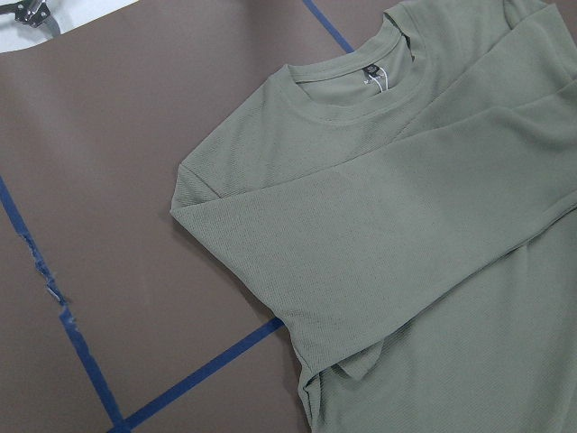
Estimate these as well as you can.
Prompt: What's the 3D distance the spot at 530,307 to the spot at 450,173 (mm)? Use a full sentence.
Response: The straight-line distance between the spot at 530,307 and the spot at 450,173 is 150mm.

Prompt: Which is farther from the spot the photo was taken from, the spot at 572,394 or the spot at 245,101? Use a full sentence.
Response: Between the spot at 572,394 and the spot at 245,101, the object deeper in the scene is the spot at 245,101.

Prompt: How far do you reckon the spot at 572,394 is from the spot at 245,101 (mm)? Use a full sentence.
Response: From the spot at 572,394 to the spot at 245,101 it is 423mm.

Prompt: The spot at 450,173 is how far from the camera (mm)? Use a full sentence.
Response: The z-distance from the camera to the spot at 450,173 is 439mm.

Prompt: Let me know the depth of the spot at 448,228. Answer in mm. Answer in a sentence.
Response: The camera's distance to the spot at 448,228 comes out to 416mm.

